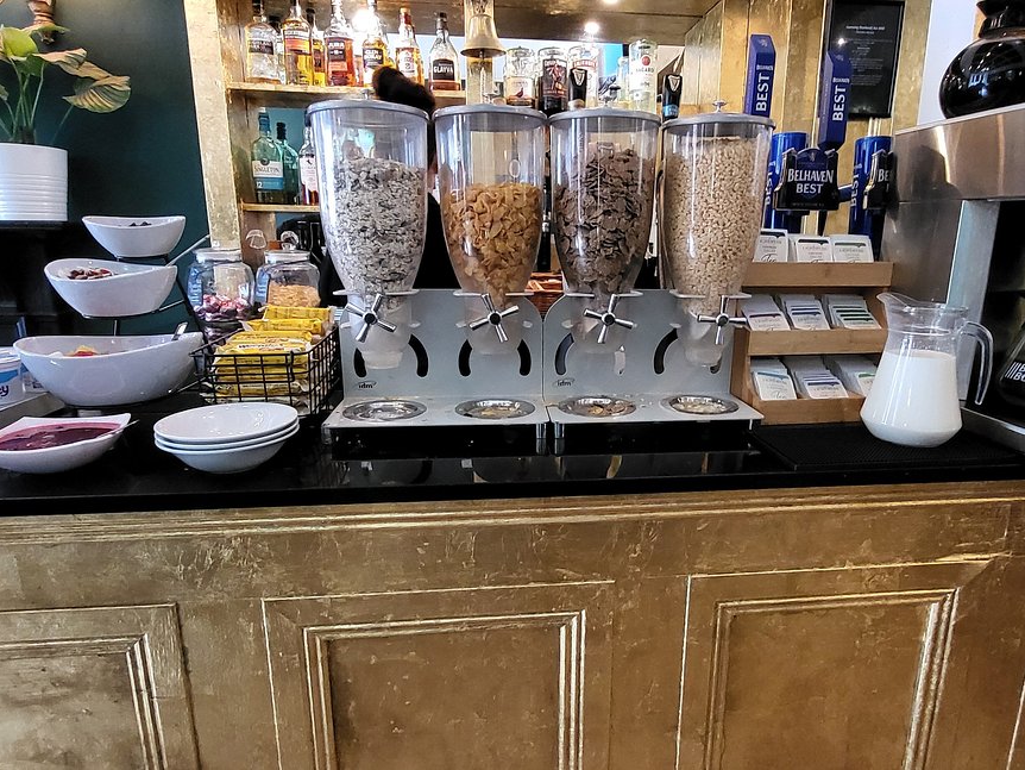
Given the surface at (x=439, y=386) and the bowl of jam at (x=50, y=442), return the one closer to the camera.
The bowl of jam at (x=50, y=442).
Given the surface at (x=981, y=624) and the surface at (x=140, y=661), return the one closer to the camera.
The surface at (x=140, y=661).
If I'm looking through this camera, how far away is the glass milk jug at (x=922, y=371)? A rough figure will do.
36 inches.
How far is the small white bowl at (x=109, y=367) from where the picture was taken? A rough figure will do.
38 inches.
